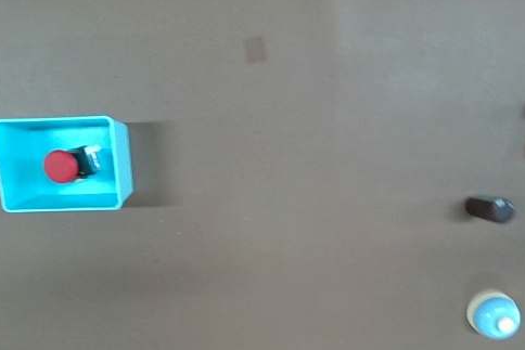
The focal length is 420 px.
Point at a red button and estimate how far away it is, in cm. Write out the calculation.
Position in the image: (61, 167)
Edges: (43, 166), (78, 166)
Apparent size = 78 - 43 = 35 px
Real size: about 3.9 cm
Depth = focal length * real size / apparent size = 420 * 3.9 / 35 = 46.8 cm
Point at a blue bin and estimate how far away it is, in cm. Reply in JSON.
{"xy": [20, 141], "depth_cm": 51.8}
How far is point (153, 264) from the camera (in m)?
0.585
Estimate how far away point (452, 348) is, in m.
0.606
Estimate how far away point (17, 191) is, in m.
0.516
